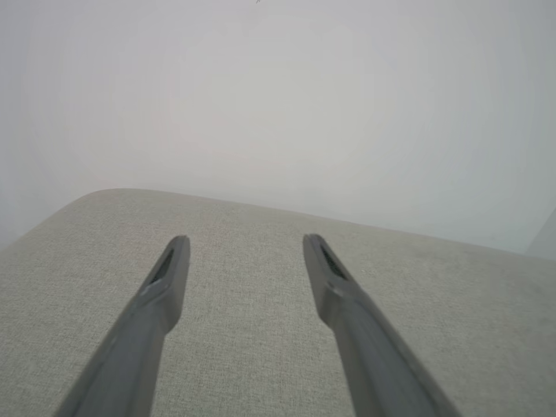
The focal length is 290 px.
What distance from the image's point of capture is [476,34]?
1.765ft

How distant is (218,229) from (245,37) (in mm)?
365

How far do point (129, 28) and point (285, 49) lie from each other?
0.955 feet

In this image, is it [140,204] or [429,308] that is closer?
[429,308]

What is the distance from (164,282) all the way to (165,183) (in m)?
0.601

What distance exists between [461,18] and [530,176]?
0.425 m

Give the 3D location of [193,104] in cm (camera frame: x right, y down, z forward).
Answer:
(-17.2, -21.2, 55.6)

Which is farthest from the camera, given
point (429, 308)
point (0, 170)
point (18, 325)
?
point (0, 170)

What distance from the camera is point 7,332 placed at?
21.7cm

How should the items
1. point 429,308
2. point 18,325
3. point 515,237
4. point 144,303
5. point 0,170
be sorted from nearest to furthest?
1. point 144,303
2. point 18,325
3. point 429,308
4. point 0,170
5. point 515,237

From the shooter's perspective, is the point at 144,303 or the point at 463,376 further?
the point at 463,376

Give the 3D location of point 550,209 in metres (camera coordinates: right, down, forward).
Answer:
(0.689, 0.002, 0.757)

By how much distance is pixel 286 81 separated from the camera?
1.815 ft

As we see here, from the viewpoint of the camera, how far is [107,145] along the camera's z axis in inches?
22.88

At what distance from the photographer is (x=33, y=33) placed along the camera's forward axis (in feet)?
1.510

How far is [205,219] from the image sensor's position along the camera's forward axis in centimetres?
40.7

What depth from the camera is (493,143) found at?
2.159 feet

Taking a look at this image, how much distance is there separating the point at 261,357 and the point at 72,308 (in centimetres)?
18.0

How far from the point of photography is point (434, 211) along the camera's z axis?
2.383ft

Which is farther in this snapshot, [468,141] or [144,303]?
[468,141]

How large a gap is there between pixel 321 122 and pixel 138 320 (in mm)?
584

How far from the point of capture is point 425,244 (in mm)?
423

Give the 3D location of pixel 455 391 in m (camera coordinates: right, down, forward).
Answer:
(0.145, 0.150, 0.243)
